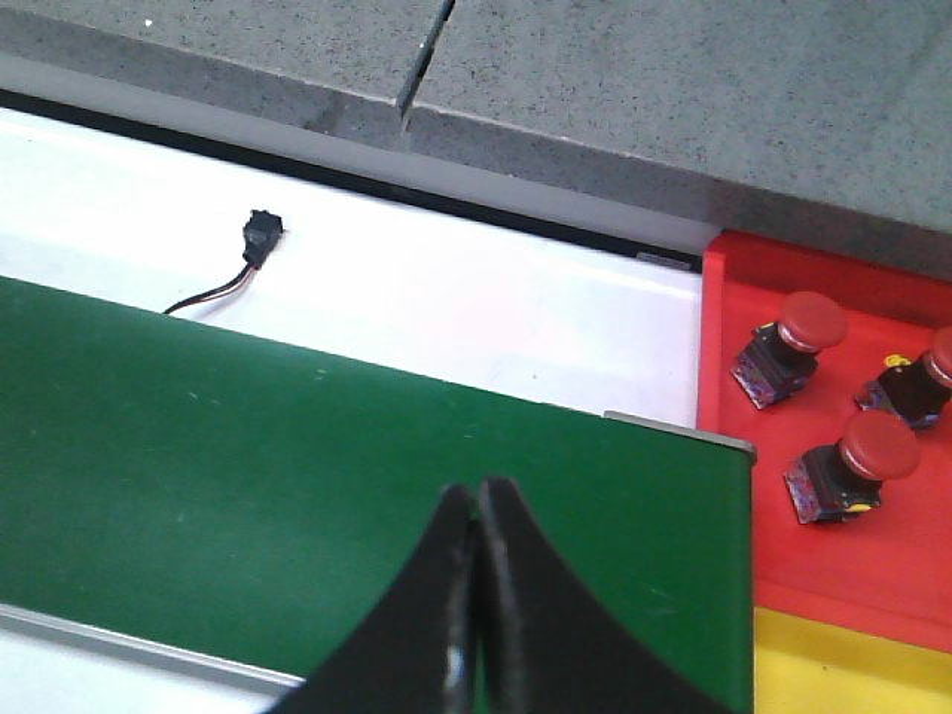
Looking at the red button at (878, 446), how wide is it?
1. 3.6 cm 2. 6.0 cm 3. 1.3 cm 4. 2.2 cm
1
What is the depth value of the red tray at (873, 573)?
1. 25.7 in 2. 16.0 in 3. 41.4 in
2
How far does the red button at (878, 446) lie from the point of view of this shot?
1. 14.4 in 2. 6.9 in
1
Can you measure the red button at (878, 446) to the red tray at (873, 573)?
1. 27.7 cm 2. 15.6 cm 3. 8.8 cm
3
